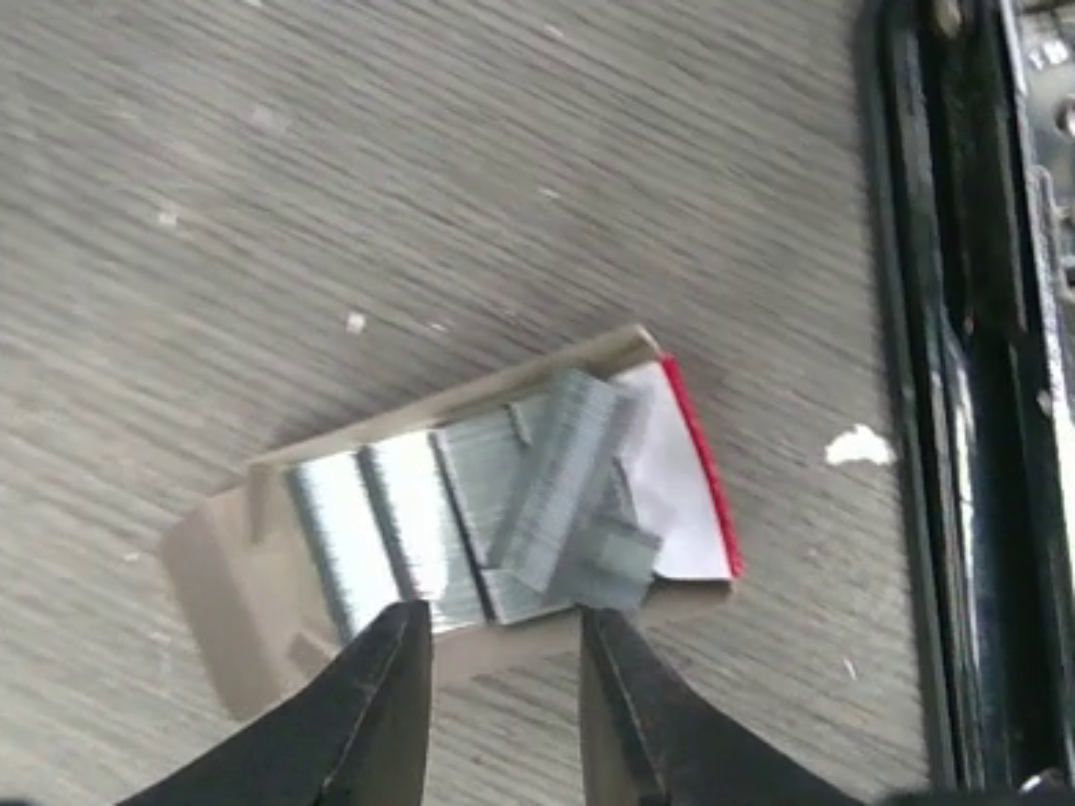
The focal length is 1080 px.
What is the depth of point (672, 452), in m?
0.162
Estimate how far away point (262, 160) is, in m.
0.169
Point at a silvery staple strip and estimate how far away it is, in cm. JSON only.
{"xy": [328, 488], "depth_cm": 17.5}
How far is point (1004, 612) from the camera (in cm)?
16.5
